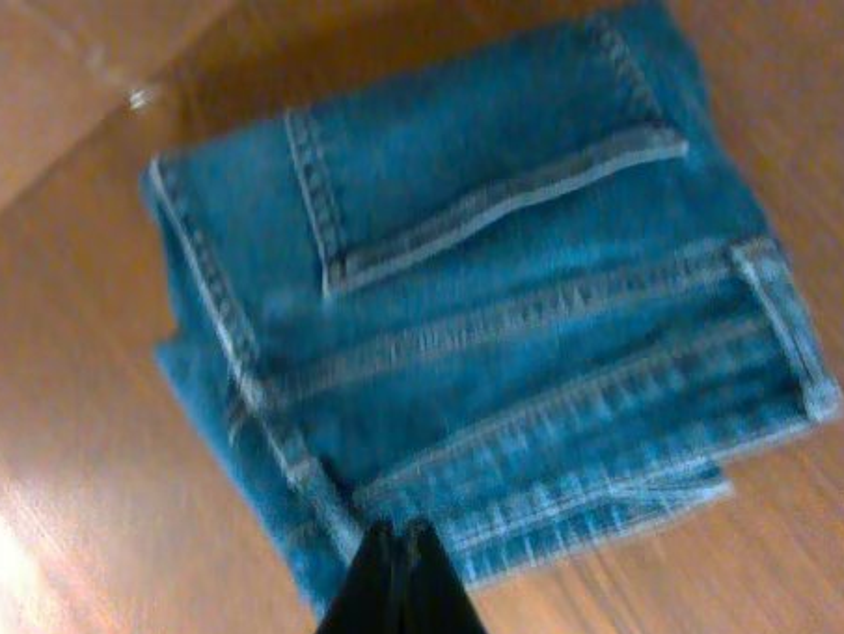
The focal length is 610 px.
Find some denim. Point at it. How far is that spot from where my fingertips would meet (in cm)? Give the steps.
Where the fingertips would meet: pixel (402, 551), depth ~ 9.5 cm
Denim: pixel (487, 347), depth ~ 22.8 cm
Forward = object depth - fingertip depth = 22.8 - 9.5 = 13.3 cm
Right of the fingertips ~ 3.0 cm
Down from the fingertips ~ -3.0 cm
Distance = sqrt(forward**2 + right**2 + down**2) = sqrt(13.3**2 + 3.0**2 + (-3.0)**2) = 14.0 cm
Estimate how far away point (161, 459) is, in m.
0.302
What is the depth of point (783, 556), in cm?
26.7
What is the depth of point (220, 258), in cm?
24.9
